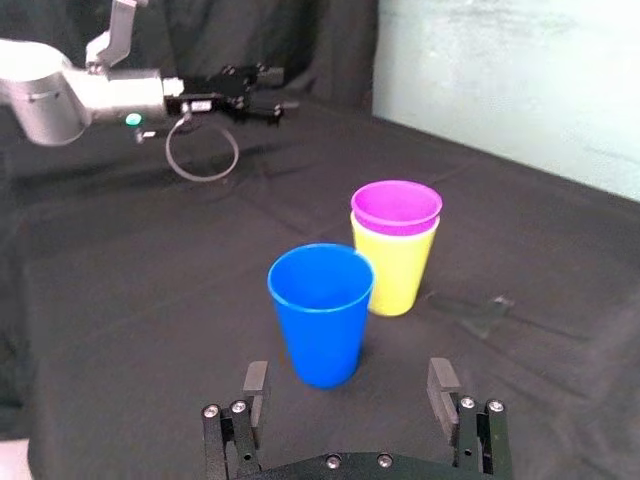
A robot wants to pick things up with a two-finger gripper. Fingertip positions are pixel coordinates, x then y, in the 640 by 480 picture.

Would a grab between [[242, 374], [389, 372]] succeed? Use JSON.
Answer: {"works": false, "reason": "slips"}

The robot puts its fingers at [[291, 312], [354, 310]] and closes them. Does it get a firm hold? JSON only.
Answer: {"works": false, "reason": "too_narrow"}

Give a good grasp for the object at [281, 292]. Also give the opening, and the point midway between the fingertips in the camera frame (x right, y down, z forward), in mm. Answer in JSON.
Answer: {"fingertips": [[256, 313], [389, 307]], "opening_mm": 86, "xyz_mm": [-1, 41, 254]}

